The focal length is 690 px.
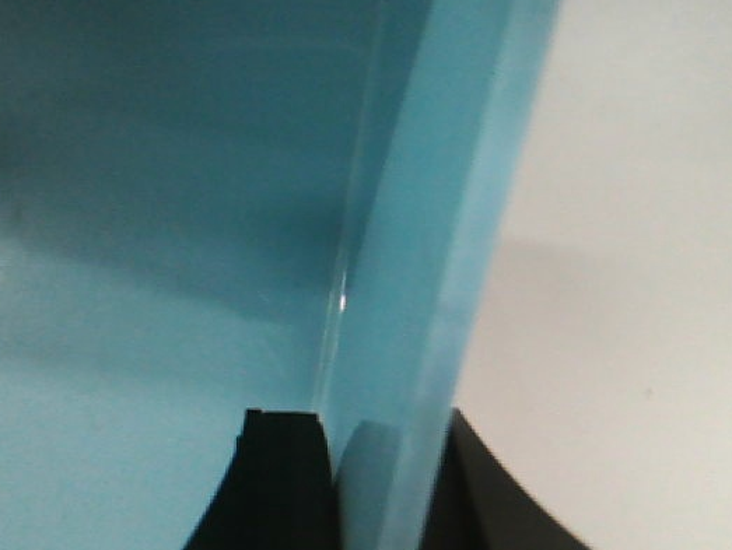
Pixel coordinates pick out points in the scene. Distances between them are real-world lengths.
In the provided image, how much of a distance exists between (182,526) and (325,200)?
92 millimetres

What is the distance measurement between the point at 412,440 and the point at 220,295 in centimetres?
10.8

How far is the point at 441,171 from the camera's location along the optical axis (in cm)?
11.5

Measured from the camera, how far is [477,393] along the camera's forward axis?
0.636ft

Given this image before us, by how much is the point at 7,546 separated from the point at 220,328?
0.082 meters

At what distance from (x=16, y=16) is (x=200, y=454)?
0.374 ft

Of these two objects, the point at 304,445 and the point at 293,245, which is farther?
the point at 293,245

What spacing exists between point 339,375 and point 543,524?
8.9 centimetres

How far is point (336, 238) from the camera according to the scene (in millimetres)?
174

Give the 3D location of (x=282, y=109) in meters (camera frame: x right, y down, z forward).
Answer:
(-0.020, -0.040, 0.168)

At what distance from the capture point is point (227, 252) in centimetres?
17.3

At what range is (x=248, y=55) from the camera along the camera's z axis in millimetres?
163

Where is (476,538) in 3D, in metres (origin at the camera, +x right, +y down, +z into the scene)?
(0.012, 0.028, 0.075)

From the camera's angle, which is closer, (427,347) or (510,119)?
(427,347)

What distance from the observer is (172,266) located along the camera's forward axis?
17.2 centimetres

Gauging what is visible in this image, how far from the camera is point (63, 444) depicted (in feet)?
0.593

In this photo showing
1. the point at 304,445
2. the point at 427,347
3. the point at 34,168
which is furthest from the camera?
the point at 34,168

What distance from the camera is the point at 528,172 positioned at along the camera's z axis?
0.177 metres

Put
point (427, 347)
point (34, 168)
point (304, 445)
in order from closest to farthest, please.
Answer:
point (304, 445) → point (427, 347) → point (34, 168)

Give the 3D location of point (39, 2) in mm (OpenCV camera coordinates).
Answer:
(-73, -62, 156)

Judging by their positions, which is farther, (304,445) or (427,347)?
(427,347)

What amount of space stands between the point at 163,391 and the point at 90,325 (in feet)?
0.082

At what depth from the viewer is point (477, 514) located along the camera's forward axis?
0.078 m
